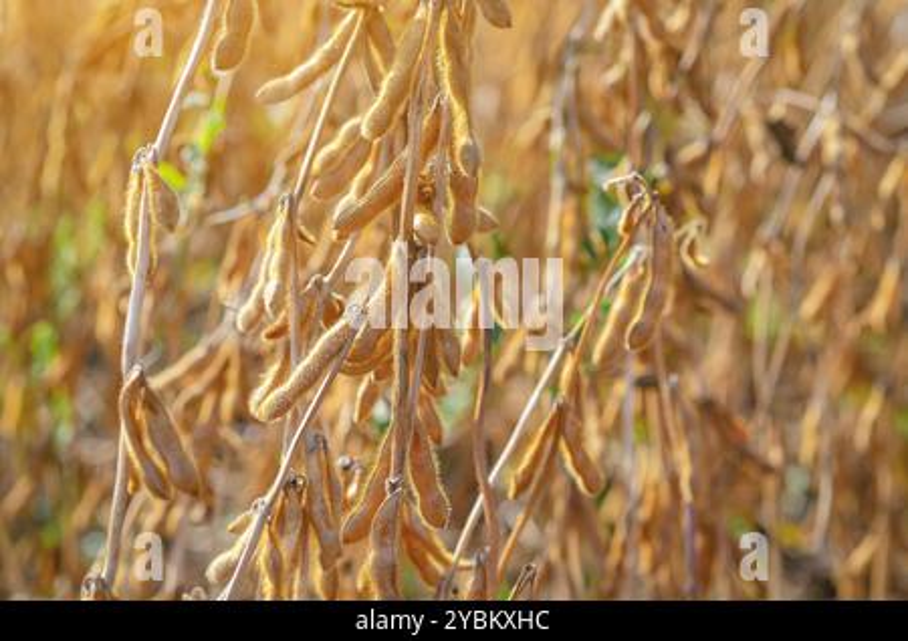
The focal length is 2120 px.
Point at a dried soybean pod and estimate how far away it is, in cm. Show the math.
Pixel: (457, 93)
Endpoints: (446, 11), (467, 174)
Size in pixels = √((467 − 446)² + (174 − 11)²) = 164 px
Actual size ≈ 4.8 cm
Distance = focal length × actual size ÷ size in pixels = 2120 × 4.8 ÷ 164 = 62.0 cm
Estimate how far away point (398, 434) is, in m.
0.619
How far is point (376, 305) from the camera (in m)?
0.616
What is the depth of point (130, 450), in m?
0.659
